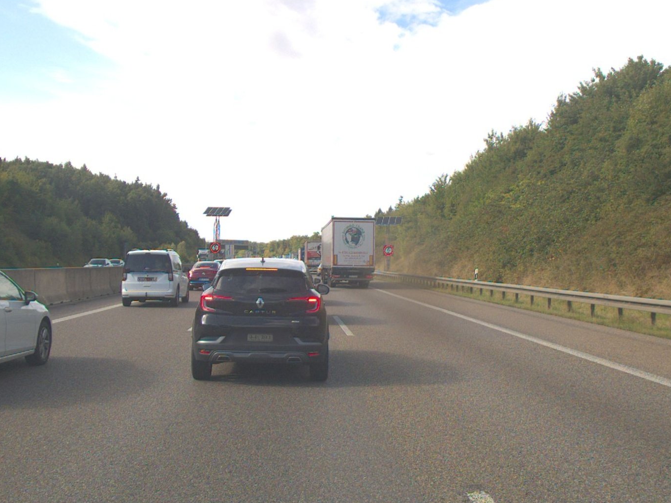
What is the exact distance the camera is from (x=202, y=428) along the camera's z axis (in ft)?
24.1

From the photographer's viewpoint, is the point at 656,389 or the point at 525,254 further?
the point at 525,254

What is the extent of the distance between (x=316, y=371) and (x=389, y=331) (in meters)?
7.89

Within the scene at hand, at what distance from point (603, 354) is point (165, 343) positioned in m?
7.83

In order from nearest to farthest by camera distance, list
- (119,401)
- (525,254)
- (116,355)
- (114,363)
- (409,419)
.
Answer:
(409,419) < (119,401) < (114,363) < (116,355) < (525,254)

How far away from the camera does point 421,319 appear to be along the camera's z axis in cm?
2156

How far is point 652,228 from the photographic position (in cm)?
3217

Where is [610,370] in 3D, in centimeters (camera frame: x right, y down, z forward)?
(401, 166, 1165)

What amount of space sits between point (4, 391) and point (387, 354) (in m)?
6.38

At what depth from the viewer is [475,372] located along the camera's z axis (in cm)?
1149

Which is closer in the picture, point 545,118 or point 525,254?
point 525,254

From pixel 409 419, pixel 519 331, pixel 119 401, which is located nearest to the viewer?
pixel 409 419

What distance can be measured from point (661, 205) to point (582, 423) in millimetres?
29017

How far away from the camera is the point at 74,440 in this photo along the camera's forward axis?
6.74 meters

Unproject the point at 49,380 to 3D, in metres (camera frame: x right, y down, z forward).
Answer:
(-3.62, 1.56, 9.96)

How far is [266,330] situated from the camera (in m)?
9.74

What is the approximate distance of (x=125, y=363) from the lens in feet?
38.4

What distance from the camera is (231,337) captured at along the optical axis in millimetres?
9705

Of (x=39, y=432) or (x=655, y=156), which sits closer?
(x=39, y=432)

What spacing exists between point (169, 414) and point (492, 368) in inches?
219

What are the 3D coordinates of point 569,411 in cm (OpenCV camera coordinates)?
(249, 162, 846)

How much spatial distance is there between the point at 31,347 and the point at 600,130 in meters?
53.3

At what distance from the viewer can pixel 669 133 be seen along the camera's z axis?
4262 centimetres
